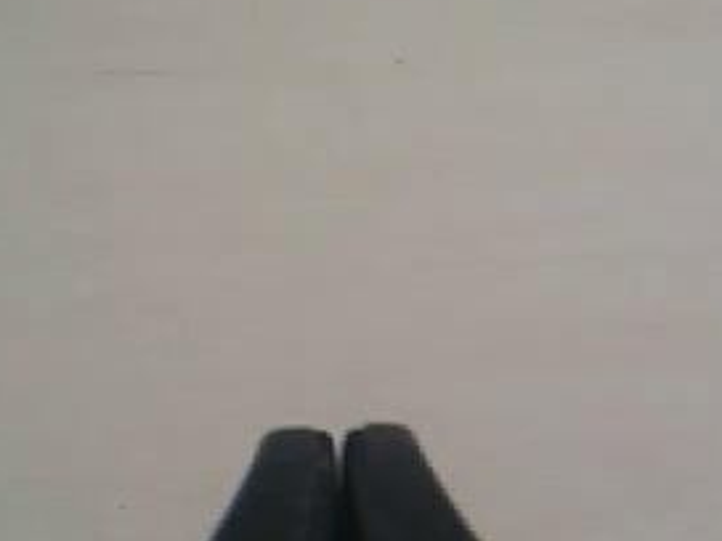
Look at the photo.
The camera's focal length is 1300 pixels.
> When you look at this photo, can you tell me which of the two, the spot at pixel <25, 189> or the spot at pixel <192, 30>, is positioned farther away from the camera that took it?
the spot at pixel <192, 30>
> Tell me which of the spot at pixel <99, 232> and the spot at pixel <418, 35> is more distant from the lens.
the spot at pixel <418, 35>
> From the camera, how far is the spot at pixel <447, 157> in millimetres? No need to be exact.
507 millimetres
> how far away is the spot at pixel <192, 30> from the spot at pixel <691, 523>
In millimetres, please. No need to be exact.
337 millimetres
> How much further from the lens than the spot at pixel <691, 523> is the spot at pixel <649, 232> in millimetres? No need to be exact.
106 millimetres
